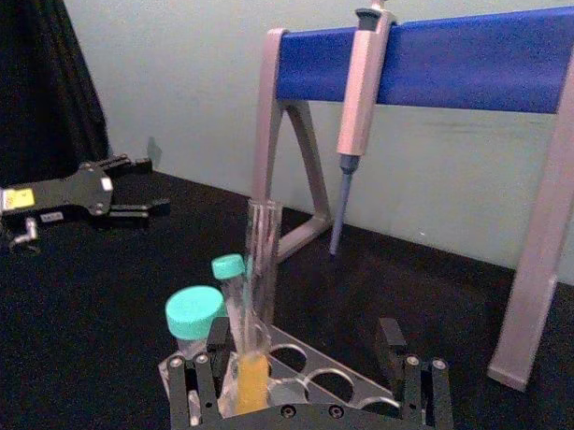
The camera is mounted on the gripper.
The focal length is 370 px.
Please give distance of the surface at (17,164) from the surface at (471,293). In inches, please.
about 38.8 inches
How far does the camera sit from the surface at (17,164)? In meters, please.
about 0.866 meters
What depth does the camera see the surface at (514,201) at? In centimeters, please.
about 40.6 centimeters
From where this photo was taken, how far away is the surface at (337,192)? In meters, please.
about 0.554 meters
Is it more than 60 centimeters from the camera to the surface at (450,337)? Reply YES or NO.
NO
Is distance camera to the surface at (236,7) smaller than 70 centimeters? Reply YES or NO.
YES
